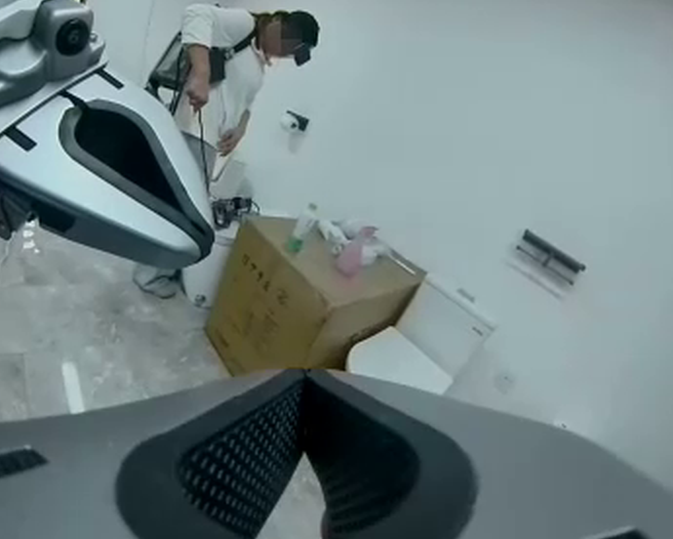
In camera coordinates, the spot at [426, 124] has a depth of 148.0 cm.
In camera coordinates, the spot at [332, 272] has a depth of 111.8 cm.
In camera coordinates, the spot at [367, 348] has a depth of 118.9 cm.
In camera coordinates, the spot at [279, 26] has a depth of 92.4 cm.
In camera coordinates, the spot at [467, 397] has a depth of 147.1 cm.
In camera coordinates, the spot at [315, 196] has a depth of 200.1 cm.
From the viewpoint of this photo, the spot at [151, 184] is 12.6 cm away.
